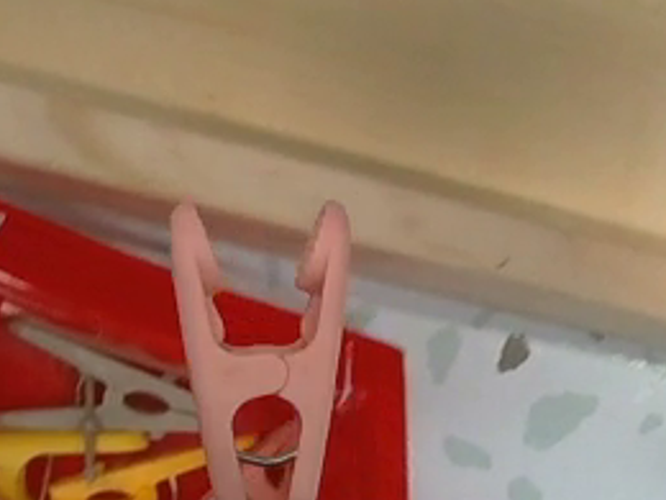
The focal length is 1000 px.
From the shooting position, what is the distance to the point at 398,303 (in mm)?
284

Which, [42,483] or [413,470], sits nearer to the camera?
[42,483]

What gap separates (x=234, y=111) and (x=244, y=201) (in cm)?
5.6

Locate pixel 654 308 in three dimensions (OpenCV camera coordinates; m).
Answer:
(0.078, 0.015, 0.244)

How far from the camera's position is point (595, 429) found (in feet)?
0.963

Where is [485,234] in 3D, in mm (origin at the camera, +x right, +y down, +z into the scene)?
(36, -3, 237)

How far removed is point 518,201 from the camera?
0.949 feet

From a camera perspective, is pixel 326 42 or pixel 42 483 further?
pixel 326 42

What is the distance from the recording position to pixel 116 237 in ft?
0.819

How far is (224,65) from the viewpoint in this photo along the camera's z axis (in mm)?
276

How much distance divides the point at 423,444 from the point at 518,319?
46 mm

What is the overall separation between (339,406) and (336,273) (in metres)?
0.096

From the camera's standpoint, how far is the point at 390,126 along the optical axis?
284mm

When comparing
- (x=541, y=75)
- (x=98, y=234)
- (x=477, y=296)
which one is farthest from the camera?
(x=541, y=75)

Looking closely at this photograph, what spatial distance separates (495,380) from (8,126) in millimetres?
151

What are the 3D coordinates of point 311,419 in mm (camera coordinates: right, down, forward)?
(-3, 24, 142)

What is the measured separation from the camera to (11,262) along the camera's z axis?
22.6 centimetres

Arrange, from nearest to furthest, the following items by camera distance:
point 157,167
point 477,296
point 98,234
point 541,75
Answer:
point 157,167 → point 98,234 → point 477,296 → point 541,75

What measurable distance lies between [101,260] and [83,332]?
17mm

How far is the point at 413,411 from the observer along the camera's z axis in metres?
0.283

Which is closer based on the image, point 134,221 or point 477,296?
point 134,221

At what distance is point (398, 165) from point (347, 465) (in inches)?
3.64

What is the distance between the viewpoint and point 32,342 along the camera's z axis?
25.3cm
